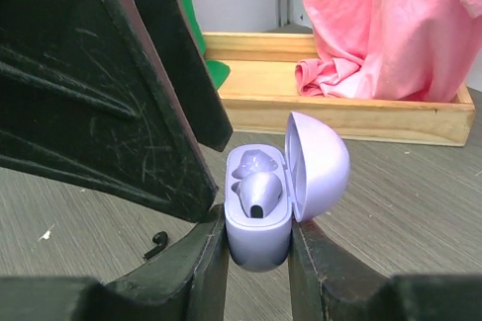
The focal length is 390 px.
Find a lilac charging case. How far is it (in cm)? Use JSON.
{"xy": [312, 173], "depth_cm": 10.7}
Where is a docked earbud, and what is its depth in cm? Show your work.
Location: (259, 191)
Edge pixels: (239, 195), (280, 195)
Size in the image = 280 − 239 = 41 px
Real size ≈ 1.3 cm
Depth = focal length × real size / size in the image = 390 × 1.3 / 41 = 12.4 cm
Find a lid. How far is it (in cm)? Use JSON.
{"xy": [316, 153], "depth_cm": 11.2}
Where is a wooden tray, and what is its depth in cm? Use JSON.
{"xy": [254, 79], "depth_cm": 64.0}
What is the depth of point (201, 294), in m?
0.086
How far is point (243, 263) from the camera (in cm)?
11.9
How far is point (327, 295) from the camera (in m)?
0.065
